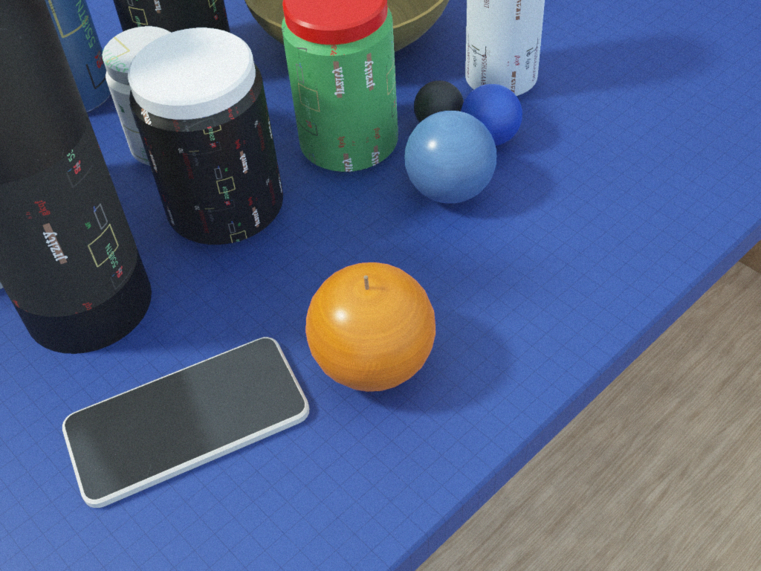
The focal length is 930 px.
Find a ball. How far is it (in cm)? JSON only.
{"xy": [450, 157], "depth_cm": 64.6}
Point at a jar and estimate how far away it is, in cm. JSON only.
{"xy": [206, 134], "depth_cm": 59.6}
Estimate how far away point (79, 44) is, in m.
0.741
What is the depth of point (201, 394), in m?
0.587
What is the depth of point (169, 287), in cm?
65.7
